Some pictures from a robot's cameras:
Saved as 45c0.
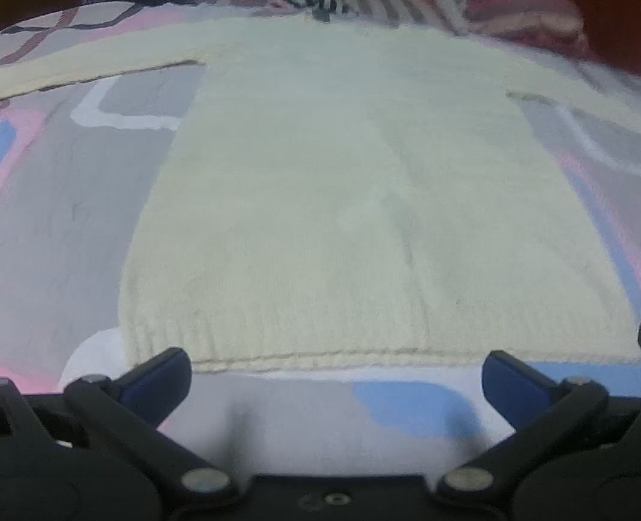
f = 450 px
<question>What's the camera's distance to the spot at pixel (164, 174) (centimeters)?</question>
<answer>33.4</answer>
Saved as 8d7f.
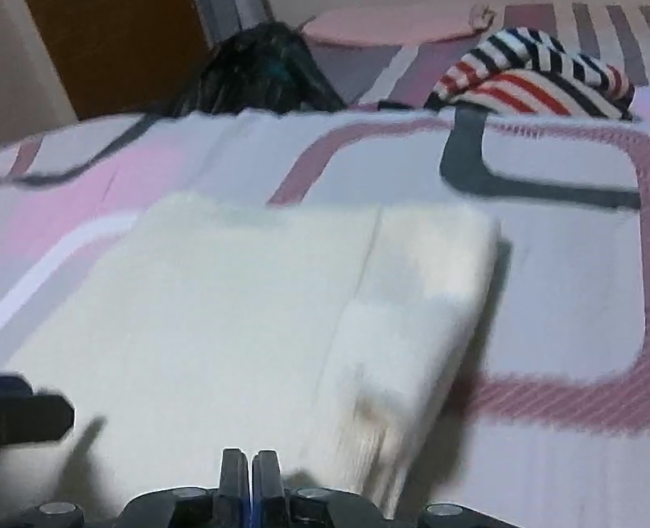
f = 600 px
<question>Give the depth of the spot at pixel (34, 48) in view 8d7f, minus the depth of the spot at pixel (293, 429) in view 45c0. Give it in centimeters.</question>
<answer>211.0</answer>
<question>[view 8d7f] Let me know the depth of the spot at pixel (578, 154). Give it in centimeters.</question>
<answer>33.2</answer>
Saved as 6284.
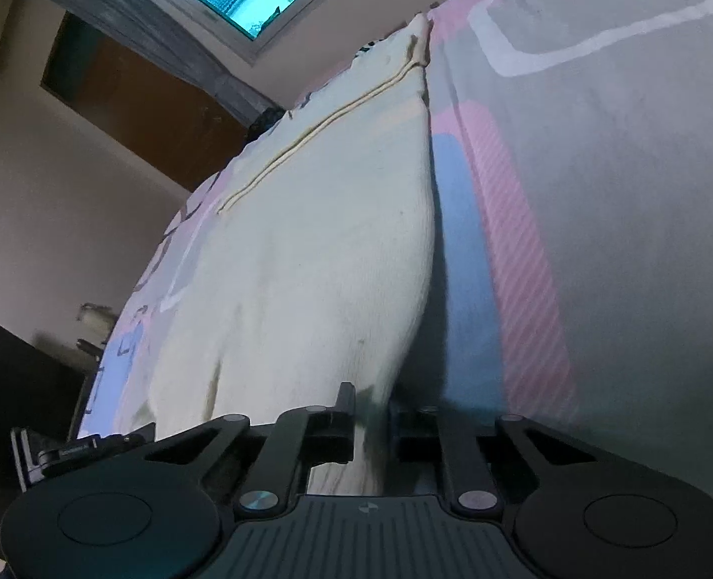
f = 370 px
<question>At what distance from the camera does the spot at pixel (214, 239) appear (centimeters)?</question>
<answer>50.4</answer>
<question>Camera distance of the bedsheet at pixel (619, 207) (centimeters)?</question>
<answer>12.5</answer>
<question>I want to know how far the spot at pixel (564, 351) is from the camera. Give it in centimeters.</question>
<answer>11.8</answer>
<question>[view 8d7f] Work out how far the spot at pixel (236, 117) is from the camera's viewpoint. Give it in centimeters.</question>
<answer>49.4</answer>
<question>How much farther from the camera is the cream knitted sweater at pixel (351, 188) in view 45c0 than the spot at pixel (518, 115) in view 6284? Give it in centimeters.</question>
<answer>14.6</answer>
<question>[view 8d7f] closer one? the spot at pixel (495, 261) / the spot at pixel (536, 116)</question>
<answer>spot at pixel (495, 261)</answer>
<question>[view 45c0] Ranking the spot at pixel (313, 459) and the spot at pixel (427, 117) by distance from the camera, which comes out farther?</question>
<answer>spot at pixel (427, 117)</answer>
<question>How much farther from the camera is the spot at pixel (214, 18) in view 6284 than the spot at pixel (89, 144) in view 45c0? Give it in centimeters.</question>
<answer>132.6</answer>
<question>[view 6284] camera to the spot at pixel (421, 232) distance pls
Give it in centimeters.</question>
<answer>20.0</answer>
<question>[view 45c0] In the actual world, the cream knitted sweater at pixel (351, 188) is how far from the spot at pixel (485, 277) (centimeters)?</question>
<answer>12.2</answer>
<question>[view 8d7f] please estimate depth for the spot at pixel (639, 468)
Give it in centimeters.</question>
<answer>16.7</answer>
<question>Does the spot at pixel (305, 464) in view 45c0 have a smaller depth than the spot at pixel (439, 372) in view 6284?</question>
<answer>no</answer>
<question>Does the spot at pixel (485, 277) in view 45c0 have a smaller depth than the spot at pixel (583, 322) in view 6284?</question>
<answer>no</answer>
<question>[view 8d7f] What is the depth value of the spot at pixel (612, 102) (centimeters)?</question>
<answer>73.3</answer>
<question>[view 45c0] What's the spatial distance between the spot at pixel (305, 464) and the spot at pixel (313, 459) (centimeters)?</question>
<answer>0.5</answer>
